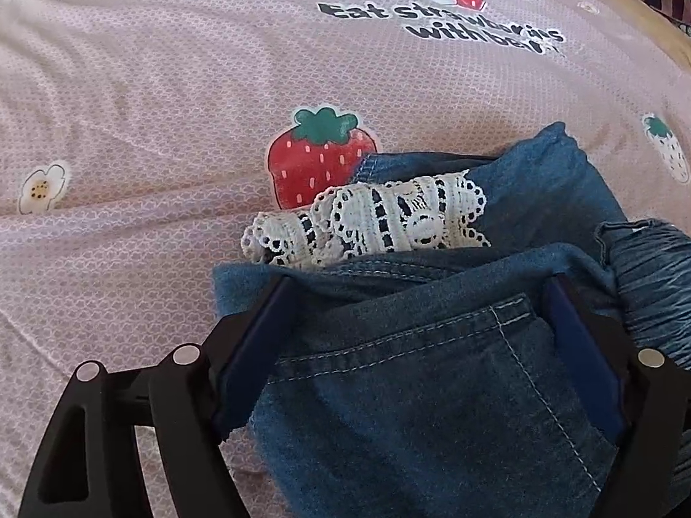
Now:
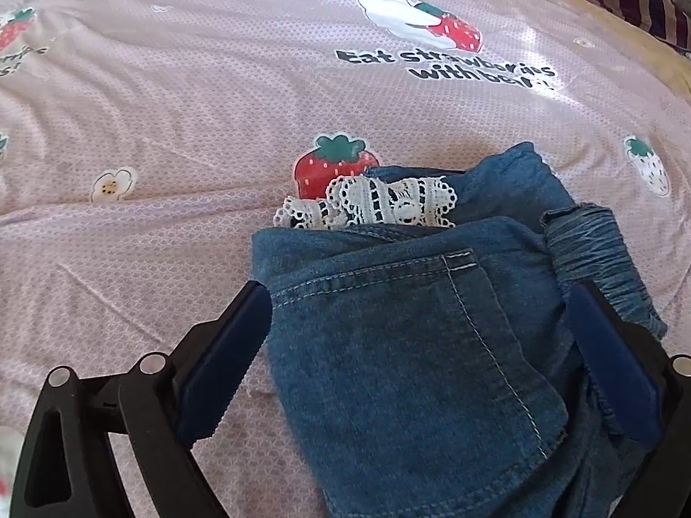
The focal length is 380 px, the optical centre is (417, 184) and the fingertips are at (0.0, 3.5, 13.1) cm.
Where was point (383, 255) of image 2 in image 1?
[409, 314]
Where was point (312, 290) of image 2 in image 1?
[325, 368]
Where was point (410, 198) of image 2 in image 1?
[428, 208]
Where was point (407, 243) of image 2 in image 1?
[438, 289]
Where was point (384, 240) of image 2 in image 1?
[404, 281]
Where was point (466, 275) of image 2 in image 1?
[524, 333]
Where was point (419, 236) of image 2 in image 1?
[449, 271]
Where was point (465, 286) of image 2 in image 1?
[527, 350]
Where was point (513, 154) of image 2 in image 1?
[547, 138]
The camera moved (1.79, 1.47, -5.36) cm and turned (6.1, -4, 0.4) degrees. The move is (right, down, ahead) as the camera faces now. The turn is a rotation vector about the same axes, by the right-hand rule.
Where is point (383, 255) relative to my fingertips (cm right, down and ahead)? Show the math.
Same point in image 1: (409, 314)
Lens distortion: small
Corrected for the turn = (409, 314) rotated by (-6.1, 4, -0.4) degrees = (437, 361)
Disparity in y = 361 - 255 = 106 px
Pixels from centre = 361 - 184 = 177 px
Depth = (focal length * move down - pixels from centre * move ahead) / disparity = (380 * 1.47 - 177 * (-5.36)) / 106 = (558.6 - (-948.72)) / 106 = 1507.32 / 106 = 14.2 cm
Right of the camera = (x - centre x) * depth / focal length = (383 - 417) * 14.2 / 380 = -1.3 cm
Down from the camera = (y - centre y) * depth / focal length = (255 - 184) * 14.2 / 380 = 2.7 cm
From the fingertips = (right, down, depth) - fingertips = (-1.3, 2.7, 14.2) - (0.0, 3.5, 13.1) = (-1.3, -0.8, 1.1) cm
Would the fingertips close on that exact spot? maybe
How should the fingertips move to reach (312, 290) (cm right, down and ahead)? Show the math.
Same point in image 1: (325, 368)
Lens distortion: significant, but it mostly cancels in the depth
Corrected for the turn = (325, 368) rotated by (-6.1, 4, -0.4) degrees = (350, 418)
Disparity in y = 418 - 290 = 128 px
Pixels from centre = 418 - 184 = 234 px
Depth = (focal length * move down - pixels from centre * move ahead) / disparity = (380 * 1.47 - 234 * (-5.36)) / 128 = (558.6 - (-1254.24)) / 128 = 1812.84 / 128 = 14.2 cm
Right of the camera ≈ -4.1 cm
Down from the camera ≈ 4.1 cm
From the fingertips = (right, down, depth) - fingertips = (-4.1, 4.1, 14.2) - (0.0, 3.5, 13.1) = (-4.1, 0.6, 1.1) cm
Would the fingertips close on that exact spot? maybe
